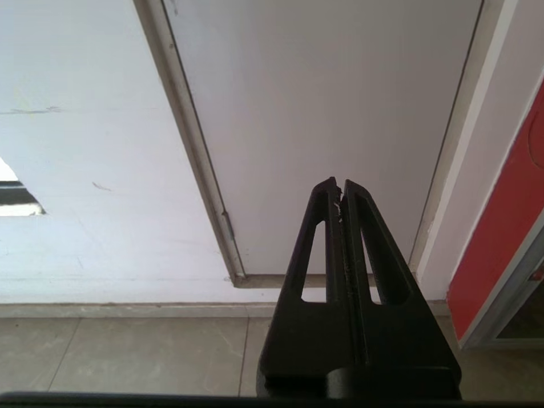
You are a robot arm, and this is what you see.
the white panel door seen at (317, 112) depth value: 28.9 inches
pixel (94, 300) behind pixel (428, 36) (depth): 27.6 inches
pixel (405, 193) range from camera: 34.4 inches
